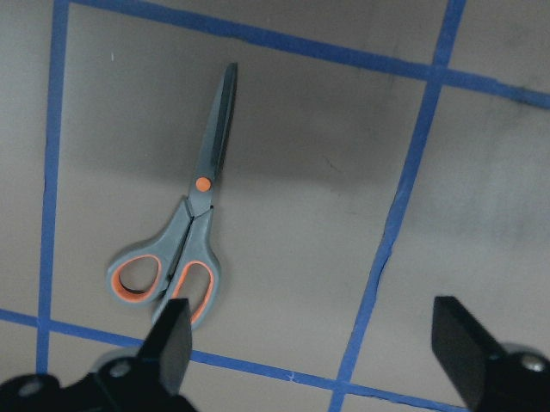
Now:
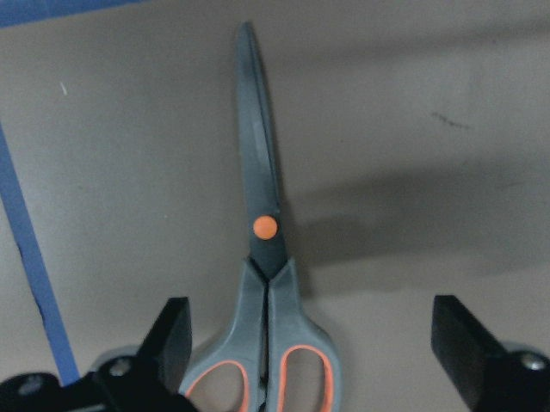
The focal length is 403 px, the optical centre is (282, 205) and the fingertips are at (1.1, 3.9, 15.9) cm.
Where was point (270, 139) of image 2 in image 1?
[224, 135]
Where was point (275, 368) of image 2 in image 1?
[179, 271]
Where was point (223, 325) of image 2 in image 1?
[157, 233]
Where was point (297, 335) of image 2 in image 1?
[199, 255]
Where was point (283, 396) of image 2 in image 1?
[179, 288]
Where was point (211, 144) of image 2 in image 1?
[188, 123]
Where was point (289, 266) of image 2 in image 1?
[209, 212]
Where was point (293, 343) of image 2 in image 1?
[195, 259]
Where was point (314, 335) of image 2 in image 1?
[210, 258]
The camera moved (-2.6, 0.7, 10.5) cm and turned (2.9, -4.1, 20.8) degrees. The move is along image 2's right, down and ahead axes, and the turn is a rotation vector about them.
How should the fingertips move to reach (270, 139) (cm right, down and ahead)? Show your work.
Match in image 1: (224, 135)
Lens distortion: small
Corrected for the turn = (224, 135) rotated by (-2.9, 4.1, -20.8) degrees = (236, 176)
Parallax in y = 176 - 139 = 37 px
Pixels from centre = 176 - 205 = -29 px
Depth = (focal length * move down - pixels from centre * move ahead) / parallax = (403 * 0.7 - (-29) * 10.5) / 37 = (282.1 - (-304.5)) / 37 = 586.6 / 37 = 15.9 cm
Right of the camera = (x - centre x) * depth / focal length = (270 - 282) * 15.9 / 403 = -0.5 cm
Down from the camera = (y - centre y) * depth / focal length = (139 - 205) * 15.9 / 403 = -2.6 cm
Offset = (right, down, depth) - fingertips = (-0.5, -2.6, 15.9) - (1.1, 3.9, 15.9) = (-1.6, -6.5, 0.0) cm
If I closed now, would that point be between the fingertips? no
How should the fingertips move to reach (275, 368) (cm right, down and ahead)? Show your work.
Match in image 1: (179, 271)
Lens distortion: small
Corrected for the turn = (179, 271) rotated by (-2.9, 4.1, -20.8) degrees = (241, 318)
Parallax in y = 318 - 368 = -50 px
Pixels from centre = 318 - 205 = 113 px
Depth = (focal length * move down - pixels from centre * move ahead) / parallax = (403 * 0.7 - 113 * 10.5) / (-50) = (282.1 - 1186.5) / (-50) = -904.4 / (-50) = 18.1 cm
Right of the camera = (x - centre x) * depth / focal length = (275 - 282) * 18.1 / 403 = -0.3 cm
Down from the camera = (y - centre y) * depth / focal length = (368 - 205) * 18.1 / 403 = 7.3 cm
Offset = (right, down, depth) - fingertips = (-0.3, 7.3, 18.1) - (1.1, 3.9, 15.9) = (-1.4, 3.4, 2.2) cm
If I closed now, would that point be between the fingertips? no
